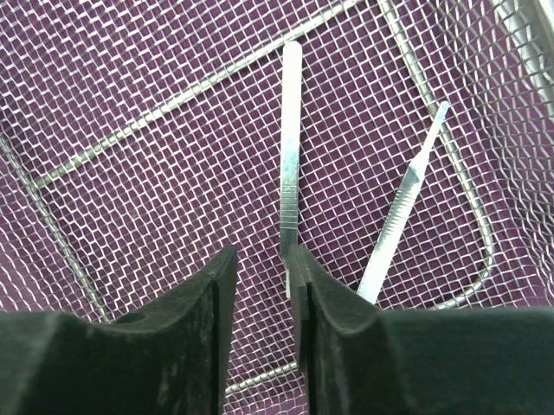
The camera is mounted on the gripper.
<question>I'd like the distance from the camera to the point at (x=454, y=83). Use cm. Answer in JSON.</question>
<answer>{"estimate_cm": 15.4}</answer>
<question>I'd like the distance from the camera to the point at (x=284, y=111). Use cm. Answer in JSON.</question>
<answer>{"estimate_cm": 16.5}</answer>
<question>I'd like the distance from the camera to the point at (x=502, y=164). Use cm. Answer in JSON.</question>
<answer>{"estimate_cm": 15.4}</answer>
